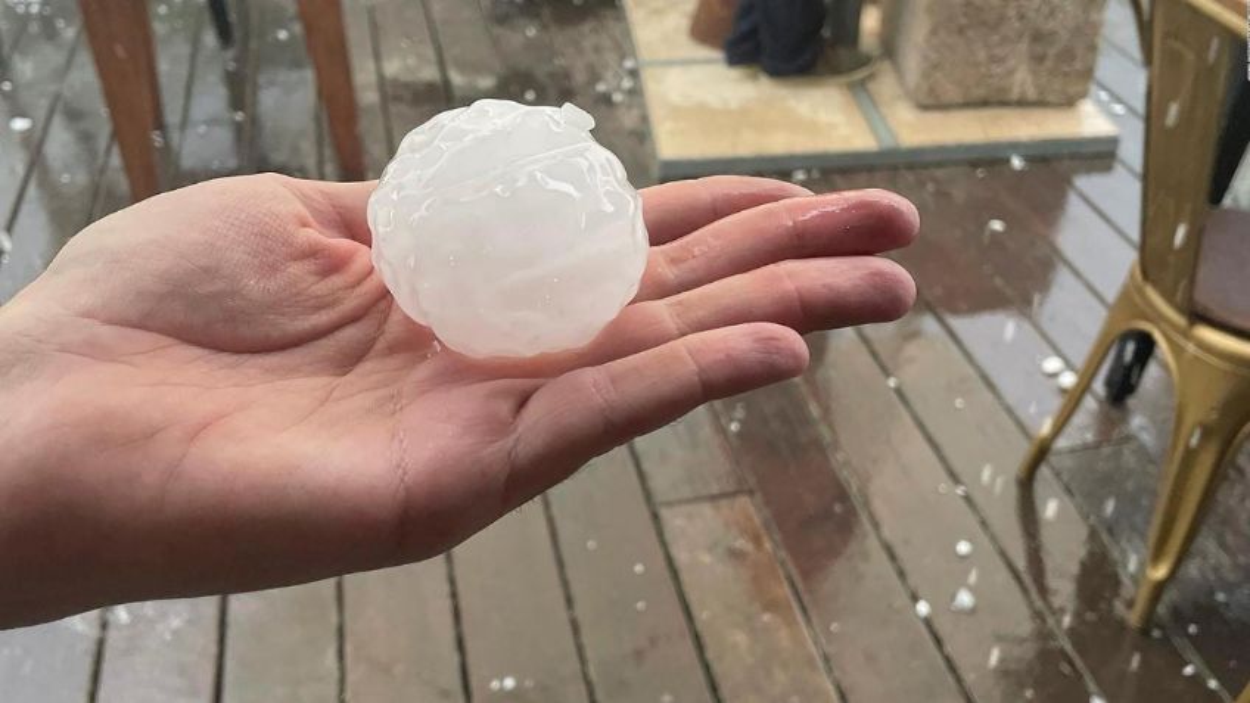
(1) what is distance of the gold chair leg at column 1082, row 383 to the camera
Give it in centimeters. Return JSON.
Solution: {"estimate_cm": 230.7}
